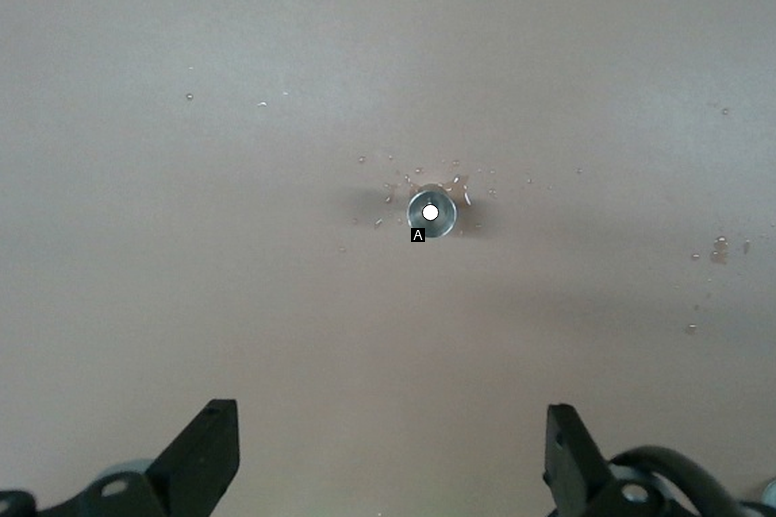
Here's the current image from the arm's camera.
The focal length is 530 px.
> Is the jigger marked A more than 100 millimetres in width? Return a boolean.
False
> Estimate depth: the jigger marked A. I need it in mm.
624
